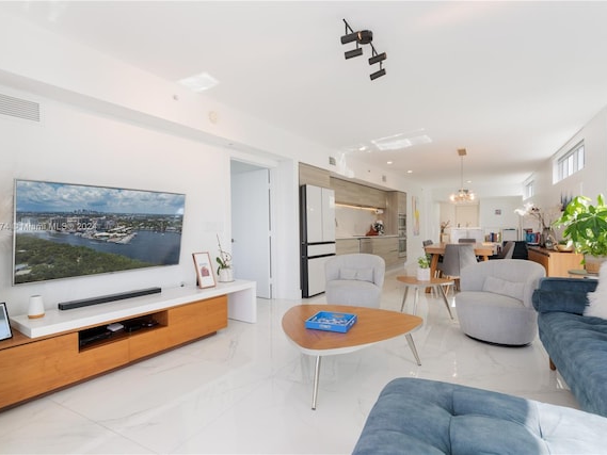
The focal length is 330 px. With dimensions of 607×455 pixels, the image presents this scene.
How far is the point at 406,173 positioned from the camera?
9.29 meters

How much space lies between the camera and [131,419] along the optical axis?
80.9 inches

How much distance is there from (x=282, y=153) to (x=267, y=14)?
2.71 metres

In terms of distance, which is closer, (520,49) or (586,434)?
(586,434)

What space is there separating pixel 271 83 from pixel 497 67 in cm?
226

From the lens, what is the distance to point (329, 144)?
6011mm

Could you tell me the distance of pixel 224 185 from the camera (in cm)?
439

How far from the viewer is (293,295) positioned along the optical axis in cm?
544

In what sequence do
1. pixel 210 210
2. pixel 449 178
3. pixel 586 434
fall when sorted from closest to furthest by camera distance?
pixel 586 434 < pixel 210 210 < pixel 449 178

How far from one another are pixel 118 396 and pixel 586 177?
643 cm

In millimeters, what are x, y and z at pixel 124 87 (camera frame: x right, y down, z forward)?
(-1650, -1285, 2989)

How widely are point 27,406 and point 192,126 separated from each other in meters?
2.82

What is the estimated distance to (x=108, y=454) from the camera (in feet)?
5.69

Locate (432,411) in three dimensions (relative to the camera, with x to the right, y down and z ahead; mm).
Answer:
(484, 694, 1227)

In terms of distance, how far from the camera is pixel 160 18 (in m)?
2.39

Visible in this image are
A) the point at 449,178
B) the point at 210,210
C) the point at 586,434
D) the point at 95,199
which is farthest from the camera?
the point at 449,178

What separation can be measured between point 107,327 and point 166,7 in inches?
104

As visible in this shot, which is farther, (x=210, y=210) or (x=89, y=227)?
(x=210, y=210)

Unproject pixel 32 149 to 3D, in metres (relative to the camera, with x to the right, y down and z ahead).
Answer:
(-2.23, -0.64, 2.67)

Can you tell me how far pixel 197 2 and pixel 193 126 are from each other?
1540 mm

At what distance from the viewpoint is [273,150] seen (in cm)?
486

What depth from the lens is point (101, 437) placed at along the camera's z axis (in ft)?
6.16

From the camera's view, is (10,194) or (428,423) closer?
(428,423)
